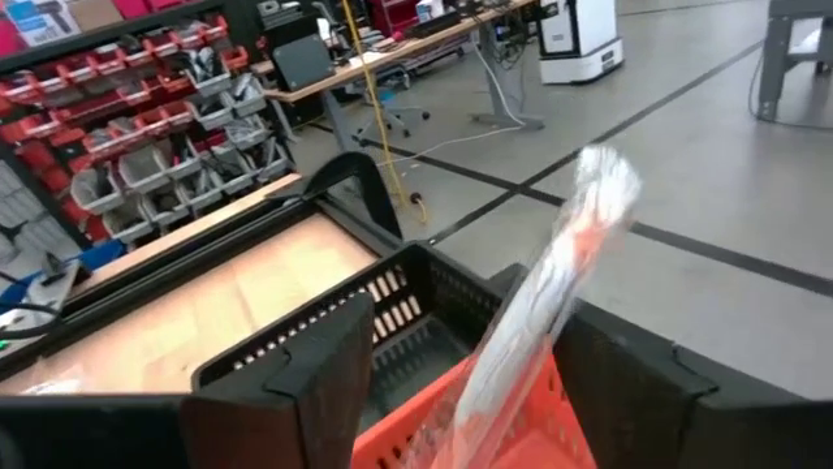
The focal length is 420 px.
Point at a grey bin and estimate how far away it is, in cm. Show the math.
Pixel: (96, 202)
Endpoints: (84, 169), (105, 210)
Size in the image = √((105 − 84)² + (210 − 169)²) = 46 px
Actual size ≈ 20.2 cm
Distance = focal length × actual size / size in the image = 420 × 20.2 / 46 = 184.4 cm
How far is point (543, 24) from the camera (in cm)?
317.5
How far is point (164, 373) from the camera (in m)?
0.326
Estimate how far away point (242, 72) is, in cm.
187.1
